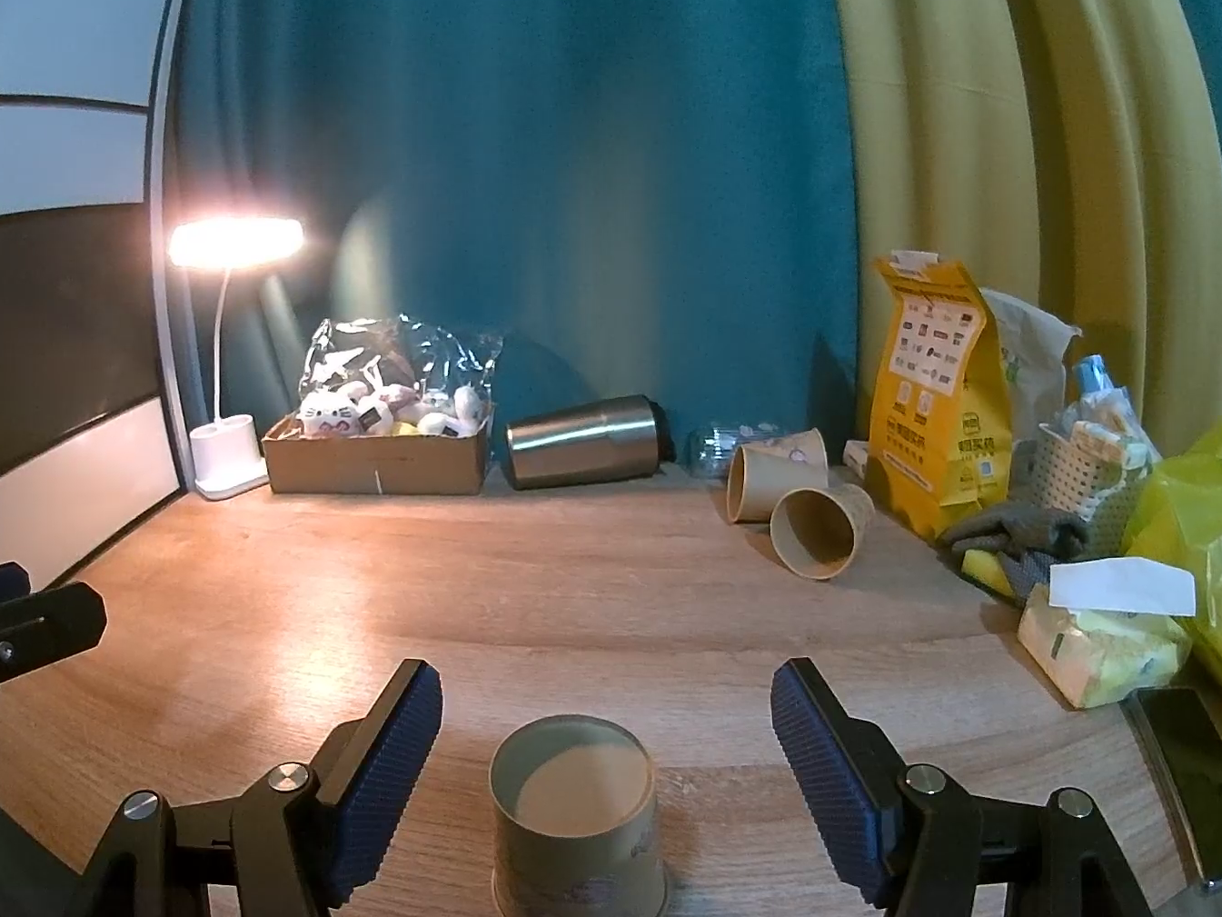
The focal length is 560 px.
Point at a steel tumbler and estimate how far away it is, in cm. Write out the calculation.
Position in the image: (588, 442)
Edge pixels: (506, 453), (669, 432)
Apparent span = √((669 − 506)² + (453 − 432)²) = 164 px
Real span ≈ 17.0 cm
Distance = focal length × real span ÷ apparent span = 560 × 17.0 ÷ 164 = 58.0 cm
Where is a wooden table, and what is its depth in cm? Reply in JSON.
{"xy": [615, 612], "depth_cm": 38.6}
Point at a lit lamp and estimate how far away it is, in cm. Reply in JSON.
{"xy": [229, 458], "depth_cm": 56.3}
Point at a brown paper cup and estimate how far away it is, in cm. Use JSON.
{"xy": [579, 840], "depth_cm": 14.2}
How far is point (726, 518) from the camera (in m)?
0.522
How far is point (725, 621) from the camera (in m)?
0.374
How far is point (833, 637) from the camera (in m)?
0.352
